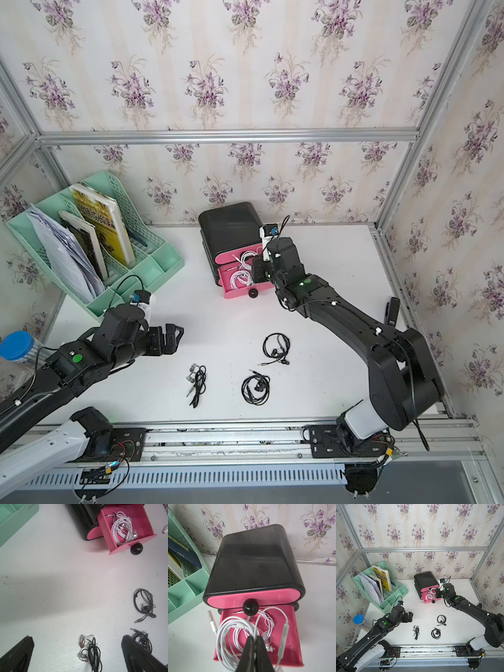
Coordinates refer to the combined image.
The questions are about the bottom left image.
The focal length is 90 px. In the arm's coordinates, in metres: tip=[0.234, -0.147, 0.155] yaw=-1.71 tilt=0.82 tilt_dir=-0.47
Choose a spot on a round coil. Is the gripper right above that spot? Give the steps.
Round coil: pixel (143, 603)
Spot straight below the gripper: (58, 627)
Offset right in the picture ≈ 0.288 m
Offset up in the picture ≈ 0.064 m
Picture right, in the arm's axes = (cos(yaw), sin(yaw)) = (cos(-1.71), sin(-1.71)) = (-0.139, -0.990)
Picture up, in the arm's axes = (-sin(yaw), cos(yaw)) = (0.990, -0.139)
Move = offset right · picture right + offset up · picture up = 0.288 · (-0.139, -0.990) + 0.064 · (0.990, -0.139) = (0.023, -0.294) m
Goal = tip + move = (0.234, -0.147) + (0.023, -0.294) = (0.257, -0.441) m
Length of the move = √(0.023² + (-0.294)²) = 0.295 m
Lined up (within 0.02 m)? 0.295 ≥ 0.02, so no
